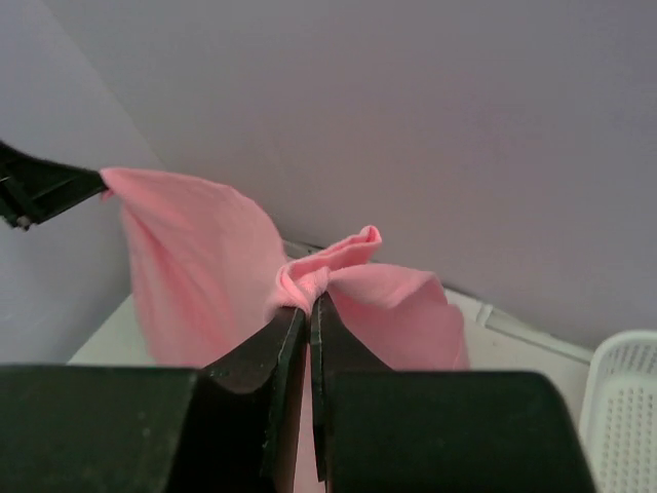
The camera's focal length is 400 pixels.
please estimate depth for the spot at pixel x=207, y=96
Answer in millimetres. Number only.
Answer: 684
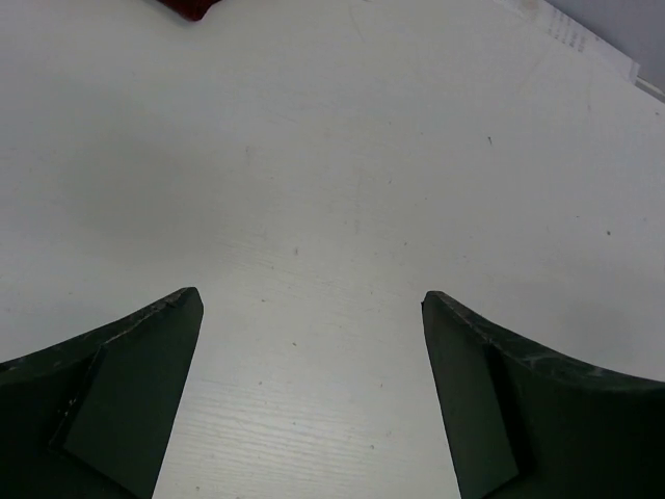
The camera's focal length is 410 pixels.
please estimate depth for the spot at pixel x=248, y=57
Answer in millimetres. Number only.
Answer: 364
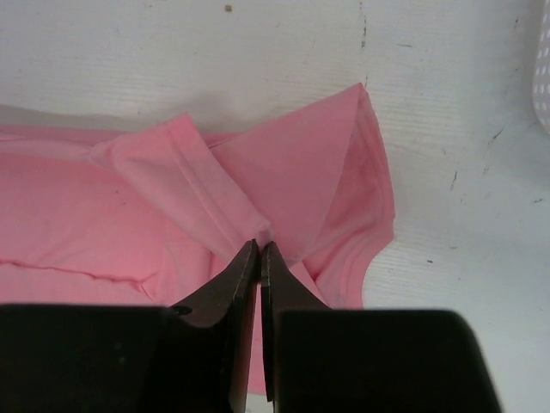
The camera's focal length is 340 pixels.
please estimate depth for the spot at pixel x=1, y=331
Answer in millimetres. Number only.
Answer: 33
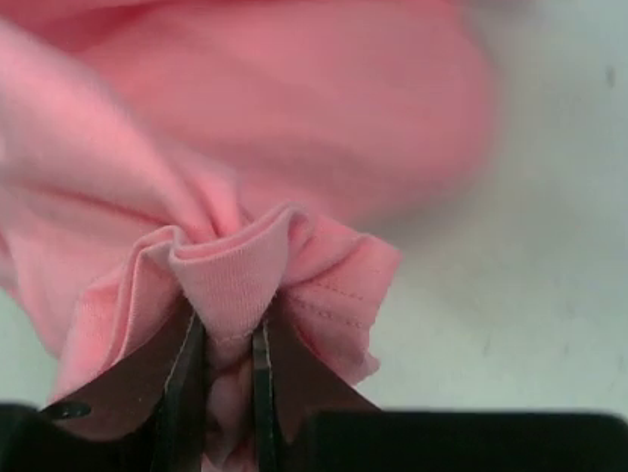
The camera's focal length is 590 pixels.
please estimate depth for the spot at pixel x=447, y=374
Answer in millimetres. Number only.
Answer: 384
